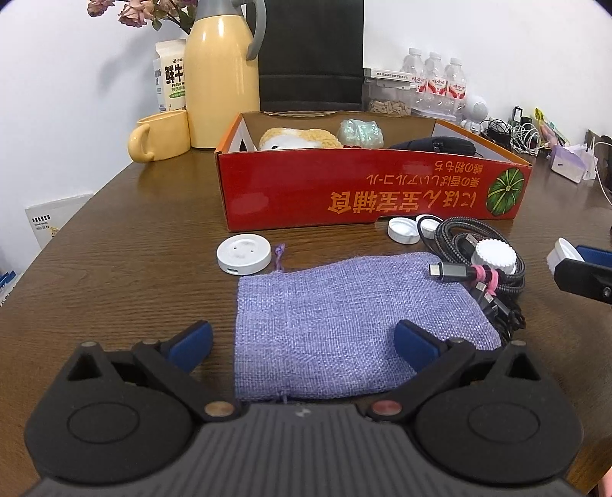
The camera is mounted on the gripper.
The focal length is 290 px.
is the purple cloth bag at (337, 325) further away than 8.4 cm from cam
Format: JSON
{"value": true}
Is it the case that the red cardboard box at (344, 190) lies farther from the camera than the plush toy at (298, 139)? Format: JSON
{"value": false}
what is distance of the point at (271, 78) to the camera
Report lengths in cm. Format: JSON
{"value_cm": 52.9}
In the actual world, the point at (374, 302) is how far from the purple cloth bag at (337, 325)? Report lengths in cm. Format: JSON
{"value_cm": 2.7}
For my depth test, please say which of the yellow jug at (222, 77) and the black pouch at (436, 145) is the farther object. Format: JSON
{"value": "yellow jug"}
